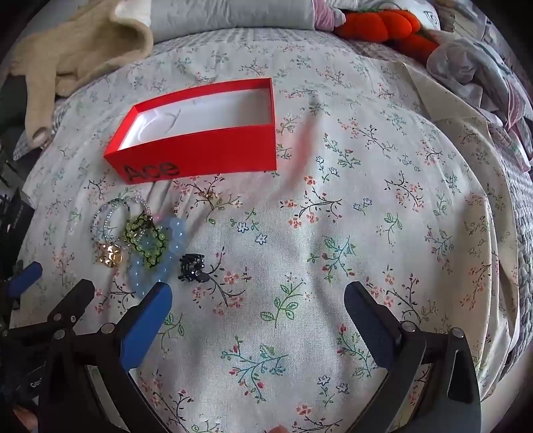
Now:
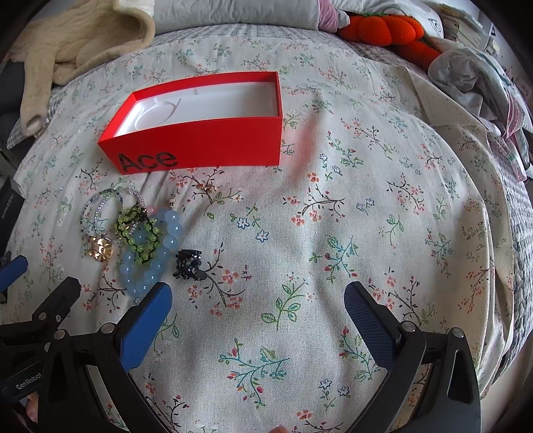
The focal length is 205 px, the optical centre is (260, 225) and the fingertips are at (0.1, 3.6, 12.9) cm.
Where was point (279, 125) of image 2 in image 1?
[274, 132]
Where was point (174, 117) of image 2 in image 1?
[174, 128]
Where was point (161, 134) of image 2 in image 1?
[163, 146]
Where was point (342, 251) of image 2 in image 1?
[339, 251]
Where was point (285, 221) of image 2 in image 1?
[283, 224]
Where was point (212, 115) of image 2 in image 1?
[211, 125]
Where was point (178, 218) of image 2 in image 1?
[182, 224]
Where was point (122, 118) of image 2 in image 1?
[125, 131]
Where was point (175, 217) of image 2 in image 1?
[179, 223]
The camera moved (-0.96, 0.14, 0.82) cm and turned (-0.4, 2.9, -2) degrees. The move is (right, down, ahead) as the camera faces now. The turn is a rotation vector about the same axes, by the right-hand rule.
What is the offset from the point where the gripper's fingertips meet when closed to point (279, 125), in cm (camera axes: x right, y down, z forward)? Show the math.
Same point in image 1: (274, 132)
Lens distortion: too large to triangulate
Estimated depth ≈ 14.2 cm
Right of the camera ≈ 1.5 cm
Down from the camera ≈ -7.5 cm
Offset = (right, down, depth) - fingertips = (1.5, -7.5, 14.2) - (0.1, 3.6, 12.9) = (1.4, -11.1, 1.3) cm
Between the fingers? no
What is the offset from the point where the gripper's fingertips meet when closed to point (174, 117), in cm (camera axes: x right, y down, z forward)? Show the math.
Same point in image 1: (174, 128)
Lens distortion: too large to triangulate
Estimated depth ≈ 17.6 cm
Right of the camera ≈ -8.9 cm
Down from the camera ≈ -11.0 cm
Offset = (right, down, depth) - fingertips = (-8.9, -11.0, 17.6) - (0.1, 3.6, 12.9) = (-9.0, -14.6, 4.7) cm
Between the fingers? no
